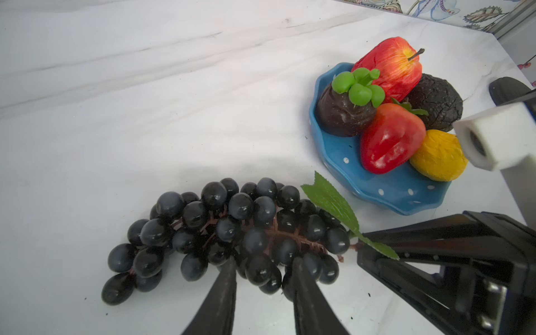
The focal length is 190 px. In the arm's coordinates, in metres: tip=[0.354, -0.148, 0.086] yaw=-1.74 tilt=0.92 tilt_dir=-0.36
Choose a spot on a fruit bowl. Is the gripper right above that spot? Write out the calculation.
Fruit bowl: at (401, 190)
Spot straight below the gripper: (256, 266)
Offset right in the picture ~ 0.180 m
Offset up in the picture ~ 0.070 m
Picture right, in the arm's axes = (cos(yaw), sin(yaw)) = (cos(-1.74), sin(-1.74)) = (-0.168, -0.986)
Picture up, in the arm's axes = (-sin(yaw), cos(yaw)) = (0.986, -0.168)
Move = offset right * picture right + offset up * picture up = 0.180 * (-0.168, -0.986) + 0.070 * (0.986, -0.168) = (0.039, -0.189) m
Target = tip + move = (0.354, -0.148) + (0.039, -0.189) = (0.393, -0.337) m
Length of the move = sqrt(0.039**2 + (-0.189)**2) = 0.193 m
Lined up (within 0.02 m)? 0.193 >= 0.02, so no
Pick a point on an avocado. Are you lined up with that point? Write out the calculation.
Avocado: at (434, 95)
Spot straight below the gripper: (256, 266)
Offset right in the picture ~ 0.202 m
Offset up in the picture ~ 0.161 m
Picture right, in the arm's axes = (cos(yaw), sin(yaw)) = (cos(-1.74), sin(-1.74)) = (-0.168, -0.986)
Picture up, in the arm's axes = (-sin(yaw), cos(yaw)) = (0.986, -0.168)
Move = offset right * picture right + offset up * picture up = 0.202 * (-0.168, -0.986) + 0.161 * (0.986, -0.168) = (0.125, -0.226) m
Target = tip + move = (0.354, -0.148) + (0.125, -0.226) = (0.479, -0.374) m
Length of the move = sqrt(0.125**2 + (-0.226)**2) = 0.258 m
Lined up (within 0.02 m)? 0.258 >= 0.02, so no
